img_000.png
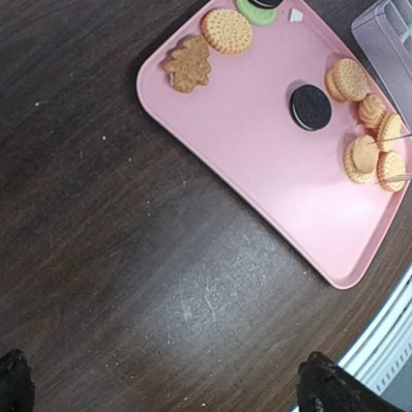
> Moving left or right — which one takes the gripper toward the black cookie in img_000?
right
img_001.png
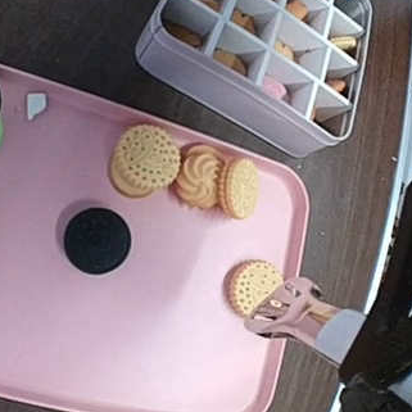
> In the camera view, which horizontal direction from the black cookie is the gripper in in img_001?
right
